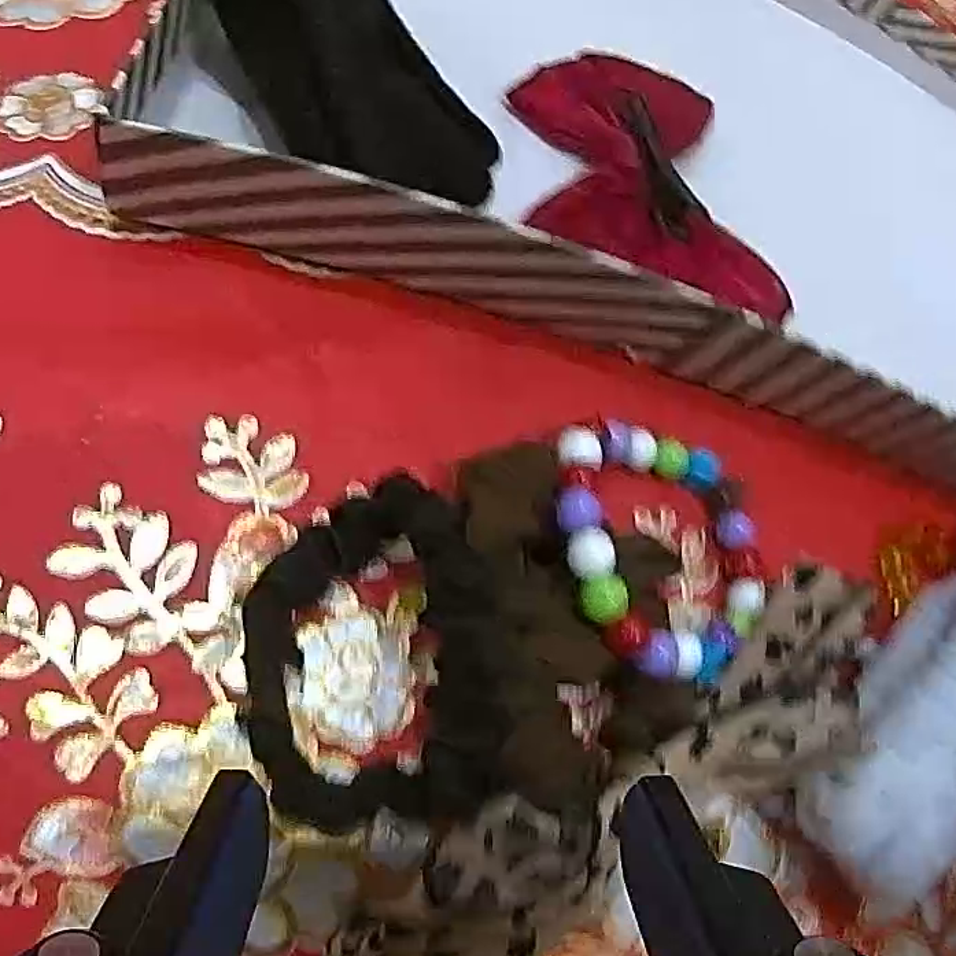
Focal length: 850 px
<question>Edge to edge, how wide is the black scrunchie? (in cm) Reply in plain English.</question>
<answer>The physical width of the black scrunchie comes out to 5.0 cm.</answer>
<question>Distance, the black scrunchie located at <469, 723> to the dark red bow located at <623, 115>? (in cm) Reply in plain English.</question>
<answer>The 3D distance between the black scrunchie located at <469, 723> and the dark red bow located at <623, 115> comes to 17.8 cm.</answer>
